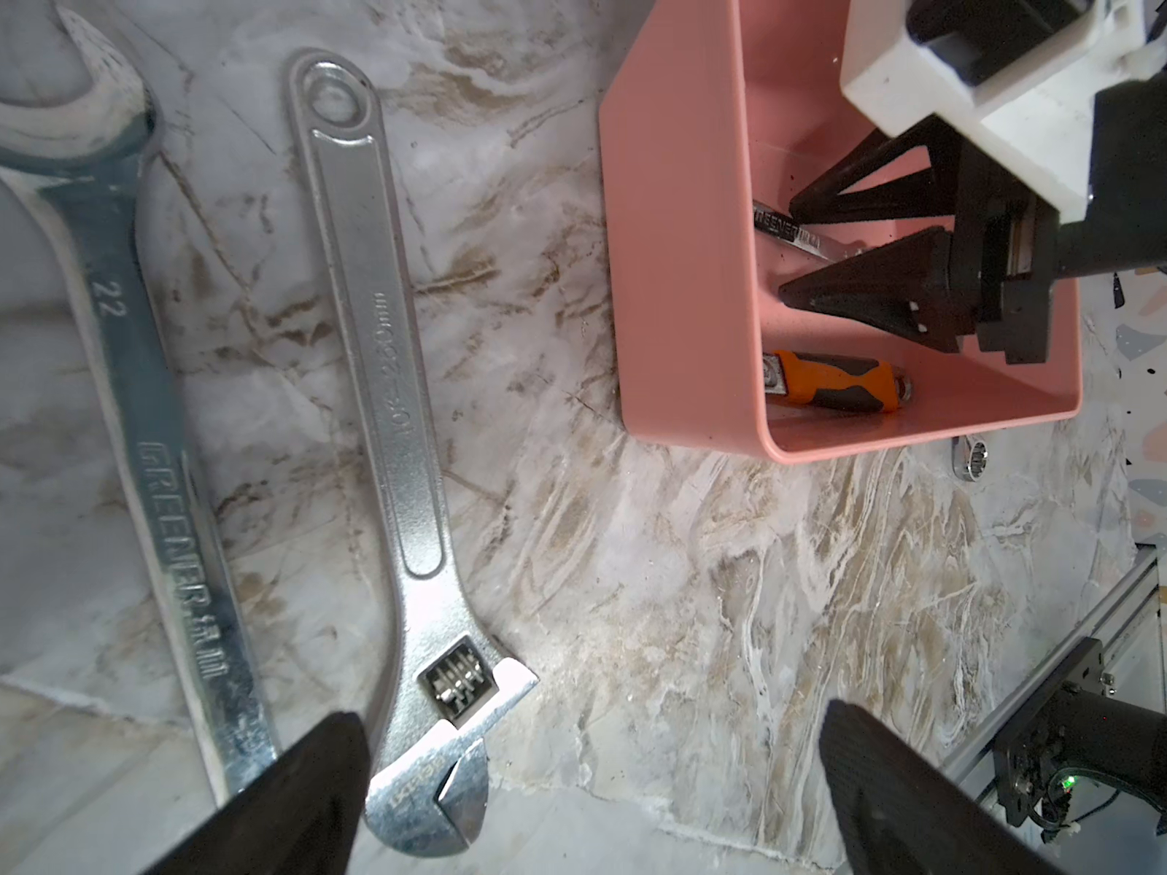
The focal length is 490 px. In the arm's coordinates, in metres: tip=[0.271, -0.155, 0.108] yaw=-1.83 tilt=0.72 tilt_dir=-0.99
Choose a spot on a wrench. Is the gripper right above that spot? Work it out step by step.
Wrench: at (459, 682)
Going straight down, the gripper lands at: (471, 621)
Offset right in the image ~ -0.004 m
Offset up in the image ~ -0.019 m
Image right, in the arm's axes = (cos(yaw), sin(yaw)) = (cos(-1.83), sin(-1.83)) = (-0.256, -0.967)
Image up, in the arm's axes = (-sin(yaw), cos(yaw)) = (0.967, -0.256)
Move = offset right * image right + offset up * image up = -0.004 * (-0.256, -0.967) + (-0.019) * (0.967, -0.256) = (-0.017, 0.009) m
Goal = tip + move = (0.271, -0.155) + (-0.017, 0.009) = (0.254, -0.146) m
Length of the move = sqrt((-0.017)**2 + 0.009**2) = 0.019 m
Lined up (within 0.02 m)? 0.019 < 0.02, so yes
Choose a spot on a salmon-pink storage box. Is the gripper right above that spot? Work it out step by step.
Salmon-pink storage box: at (727, 117)
Going straight down, the gripper lands at: (471, 621)
Offset right in the image ~ 0.047 m
Offset up in the image ~ 0.136 m
Image right, in the arm's axes = (cos(yaw), sin(yaw)) = (cos(-1.83), sin(-1.83)) = (-0.256, -0.967)
Image up, in the arm's axes = (-sin(yaw), cos(yaw)) = (0.967, -0.256)
Move = offset right * image right + offset up * image up = 0.047 * (-0.256, -0.967) + 0.136 * (0.967, -0.256) = (0.119, -0.080) m
Goal = tip + move = (0.271, -0.155) + (0.119, -0.080) = (0.390, -0.235) m
Length of the move = sqrt(0.119**2 + (-0.080)**2) = 0.143 m
Lined up (within 0.02 m)? 0.143 >= 0.02, so no
